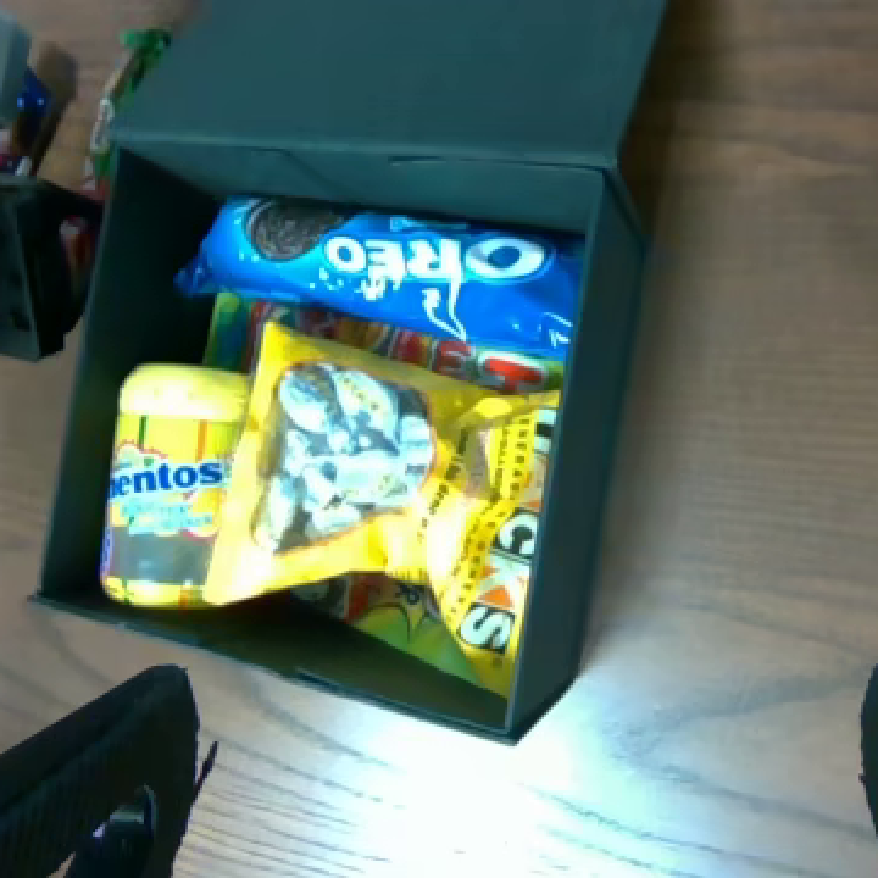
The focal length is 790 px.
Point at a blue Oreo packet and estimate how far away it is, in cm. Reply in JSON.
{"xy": [467, 281], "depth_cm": 29.4}
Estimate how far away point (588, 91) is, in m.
0.254
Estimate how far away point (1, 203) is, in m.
0.286
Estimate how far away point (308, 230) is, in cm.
31.3
